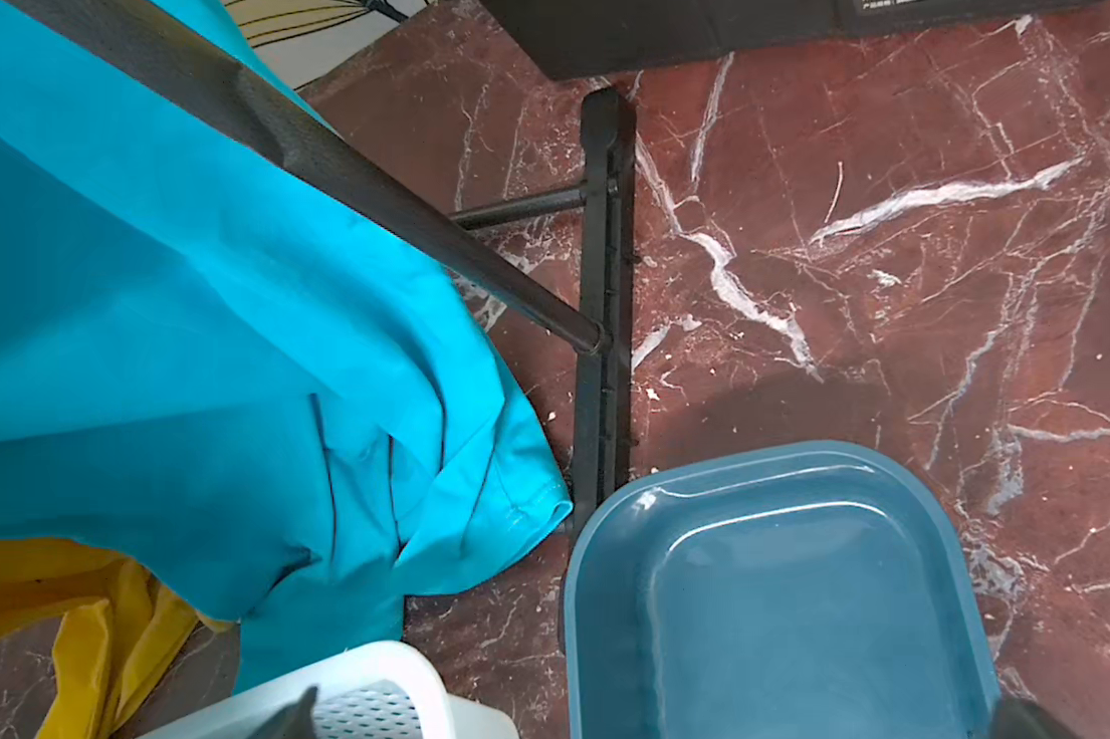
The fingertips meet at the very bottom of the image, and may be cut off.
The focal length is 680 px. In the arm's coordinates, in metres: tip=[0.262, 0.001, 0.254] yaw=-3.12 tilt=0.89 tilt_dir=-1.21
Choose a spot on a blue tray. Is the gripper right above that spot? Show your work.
Blue tray: at (801, 645)
Going straight down, the gripper lands at: (856, 659)
Gap right in the picture ≈ -0.025 m
Gap up in the picture ≈ 0.006 m
Picture right, in the arm's axes = (cos(yaw), sin(yaw)) = (cos(-3.12), sin(-3.12)) = (-1.000, -0.022)
Picture up, in the arm's axes = (-sin(yaw), cos(yaw)) = (0.022, -1.000)
Move = gap right · picture right + gap up · picture up = -0.025 · (-1.000, -0.022) + 0.006 · (0.022, -1.000) = (0.025, -0.005) m
New position = tip + move = (0.262, 0.001) + (0.025, -0.005) = (0.287, -0.004) m
Distance to move = √(0.025² + (-0.005)²) = 0.025 m
Lined up (within 0.02 m)? 0.025 ≥ 0.02, so no
